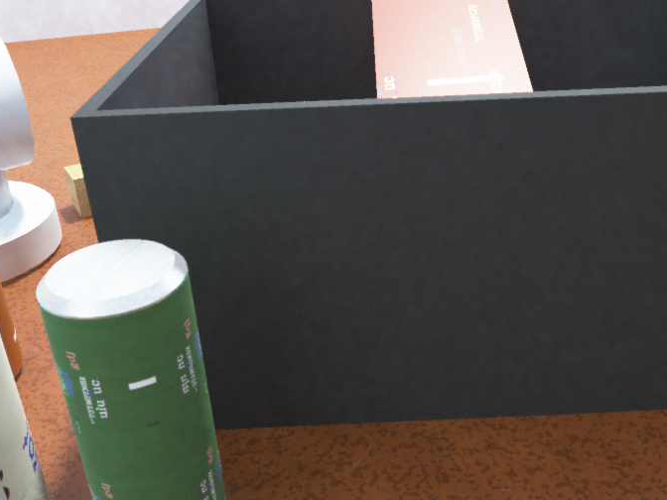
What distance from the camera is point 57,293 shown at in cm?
26.7

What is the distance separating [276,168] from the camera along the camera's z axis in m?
0.333

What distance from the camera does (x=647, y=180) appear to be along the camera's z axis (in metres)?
0.333

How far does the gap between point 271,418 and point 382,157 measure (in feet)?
0.502

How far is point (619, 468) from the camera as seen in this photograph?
358 mm

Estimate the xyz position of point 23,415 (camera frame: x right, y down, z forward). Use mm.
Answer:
(-127, 68, 322)

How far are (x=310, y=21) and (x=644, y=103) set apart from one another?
0.330 m

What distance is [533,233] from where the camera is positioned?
0.346m

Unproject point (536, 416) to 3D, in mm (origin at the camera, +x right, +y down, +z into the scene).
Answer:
(105, 86, 395)

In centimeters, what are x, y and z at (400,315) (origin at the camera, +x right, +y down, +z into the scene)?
(3.2, 3.2, 36.8)

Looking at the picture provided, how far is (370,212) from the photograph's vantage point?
34.3 centimetres

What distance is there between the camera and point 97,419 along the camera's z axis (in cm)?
28.1

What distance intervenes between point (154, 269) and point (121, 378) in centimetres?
4.0

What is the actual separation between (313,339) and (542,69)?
34.3 centimetres

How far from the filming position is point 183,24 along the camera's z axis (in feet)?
1.656

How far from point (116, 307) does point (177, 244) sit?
0.305 ft

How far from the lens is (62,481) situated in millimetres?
376
